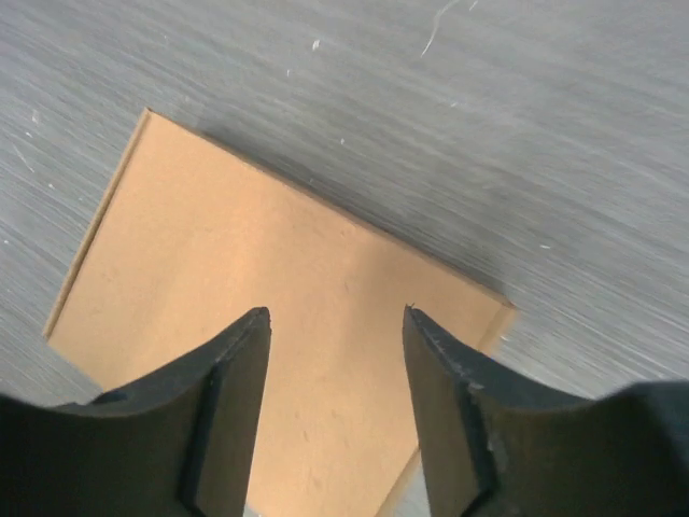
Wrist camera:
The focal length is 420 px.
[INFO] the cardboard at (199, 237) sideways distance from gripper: Left 8.4 centimeters.
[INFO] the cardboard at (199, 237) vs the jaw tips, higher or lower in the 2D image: Higher.
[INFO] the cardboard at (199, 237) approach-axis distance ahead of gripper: 9.8 centimeters.
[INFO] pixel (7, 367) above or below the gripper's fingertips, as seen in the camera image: Below.
